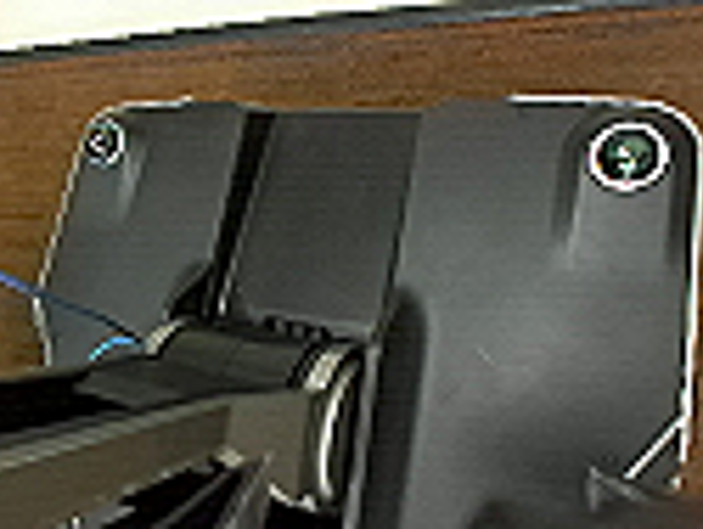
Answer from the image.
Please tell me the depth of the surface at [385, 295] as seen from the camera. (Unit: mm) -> It's about 473 mm away.
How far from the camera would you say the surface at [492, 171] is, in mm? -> 438 mm or so.
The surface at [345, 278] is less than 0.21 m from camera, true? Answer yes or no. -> no
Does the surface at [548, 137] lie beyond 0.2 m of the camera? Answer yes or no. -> yes
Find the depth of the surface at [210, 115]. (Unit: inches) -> 22 in from the camera.
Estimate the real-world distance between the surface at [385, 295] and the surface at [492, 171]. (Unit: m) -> Around 0.15 m.
